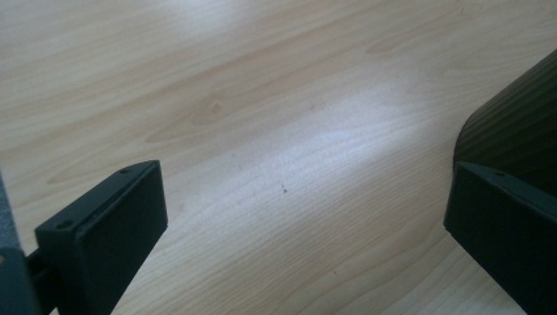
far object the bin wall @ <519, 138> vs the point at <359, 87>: the point at <359, 87>
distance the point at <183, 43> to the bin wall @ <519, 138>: 27.3 cm
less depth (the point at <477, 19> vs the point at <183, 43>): the point at <183, 43>
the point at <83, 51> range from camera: 25.3 cm
